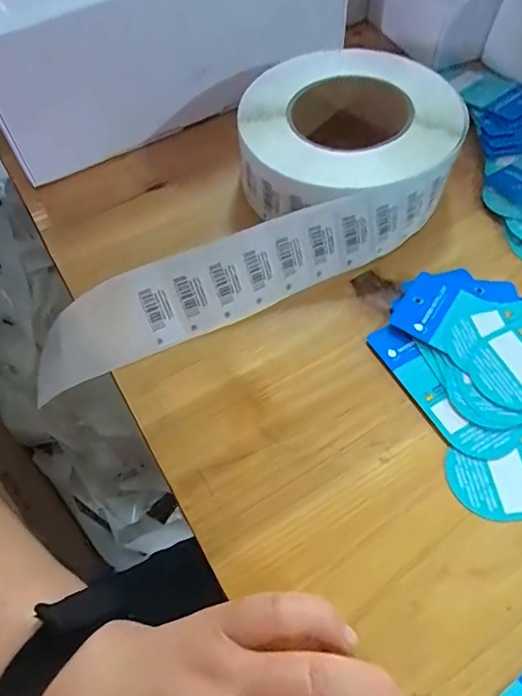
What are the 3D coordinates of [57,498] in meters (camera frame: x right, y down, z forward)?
(-0.412, 0.305, 1.019)

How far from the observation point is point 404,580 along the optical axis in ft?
0.763

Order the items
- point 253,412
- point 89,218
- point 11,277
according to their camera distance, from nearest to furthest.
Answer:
point 253,412
point 89,218
point 11,277

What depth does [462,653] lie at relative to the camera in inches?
8.53

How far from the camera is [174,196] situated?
0.369 metres

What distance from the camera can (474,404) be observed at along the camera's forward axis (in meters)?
0.273

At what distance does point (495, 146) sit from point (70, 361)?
332 mm

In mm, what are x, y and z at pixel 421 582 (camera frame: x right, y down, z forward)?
(74, 108, 232)

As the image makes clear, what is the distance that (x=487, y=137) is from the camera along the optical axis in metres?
0.377

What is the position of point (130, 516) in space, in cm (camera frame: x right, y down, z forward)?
(-24.1, 31.2, 93.1)

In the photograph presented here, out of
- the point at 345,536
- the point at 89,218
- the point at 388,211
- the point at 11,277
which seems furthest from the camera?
the point at 11,277

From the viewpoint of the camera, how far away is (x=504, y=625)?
0.726 feet

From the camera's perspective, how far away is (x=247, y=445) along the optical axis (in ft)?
0.872

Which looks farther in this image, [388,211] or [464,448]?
[388,211]

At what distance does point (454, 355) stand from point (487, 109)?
223 millimetres

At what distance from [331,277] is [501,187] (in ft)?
0.471

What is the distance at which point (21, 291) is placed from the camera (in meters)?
1.234

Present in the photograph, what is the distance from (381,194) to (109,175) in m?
0.201

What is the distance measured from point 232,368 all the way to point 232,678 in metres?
0.150

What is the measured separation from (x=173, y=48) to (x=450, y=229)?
0.309 metres

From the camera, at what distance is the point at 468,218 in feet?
1.127

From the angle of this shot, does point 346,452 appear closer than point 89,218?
Yes
